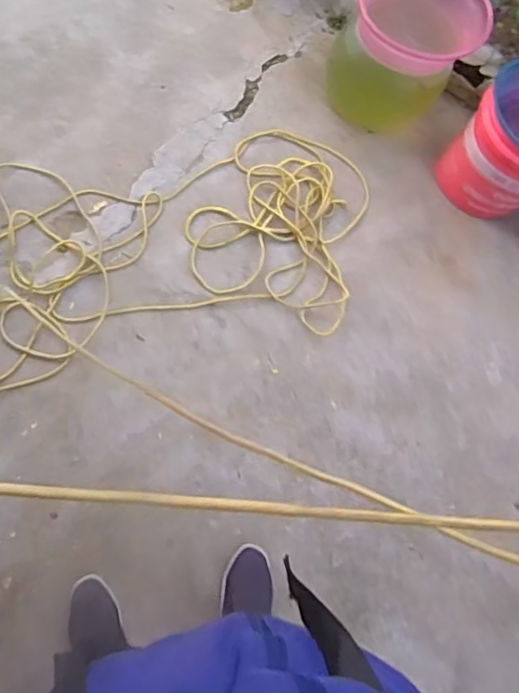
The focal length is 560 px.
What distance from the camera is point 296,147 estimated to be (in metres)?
1.584

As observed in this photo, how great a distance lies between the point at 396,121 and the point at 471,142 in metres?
0.229

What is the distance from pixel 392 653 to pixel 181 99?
1.467 m

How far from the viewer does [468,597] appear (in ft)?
4.784

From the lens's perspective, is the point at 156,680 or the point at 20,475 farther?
the point at 20,475

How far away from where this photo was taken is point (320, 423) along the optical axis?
1.483 m

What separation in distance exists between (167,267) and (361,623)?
89.8 cm

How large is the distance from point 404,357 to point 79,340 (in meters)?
0.827

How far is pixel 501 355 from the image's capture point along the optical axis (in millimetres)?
1609

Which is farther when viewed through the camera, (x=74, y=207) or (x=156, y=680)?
(x=74, y=207)

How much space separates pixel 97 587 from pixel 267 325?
2.231ft

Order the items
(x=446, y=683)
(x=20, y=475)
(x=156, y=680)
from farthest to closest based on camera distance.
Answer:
(x=446, y=683), (x=20, y=475), (x=156, y=680)

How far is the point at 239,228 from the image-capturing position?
1543 millimetres

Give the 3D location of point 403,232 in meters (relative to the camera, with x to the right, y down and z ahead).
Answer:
(0.399, -0.340, 1.630)

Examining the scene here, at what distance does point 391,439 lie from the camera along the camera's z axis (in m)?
1.517

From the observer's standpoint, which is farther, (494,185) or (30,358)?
(494,185)

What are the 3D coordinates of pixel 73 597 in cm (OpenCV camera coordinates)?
(-39.3, 48.4, 129.2)

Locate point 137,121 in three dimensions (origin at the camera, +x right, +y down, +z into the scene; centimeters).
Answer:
(-37.0, -68.0, 156.4)

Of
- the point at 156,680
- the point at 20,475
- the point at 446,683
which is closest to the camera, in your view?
the point at 156,680

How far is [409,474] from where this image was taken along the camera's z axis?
1.511 metres

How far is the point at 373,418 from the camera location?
1.516 m

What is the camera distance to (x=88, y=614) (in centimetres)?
128.0

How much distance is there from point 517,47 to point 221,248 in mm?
1210
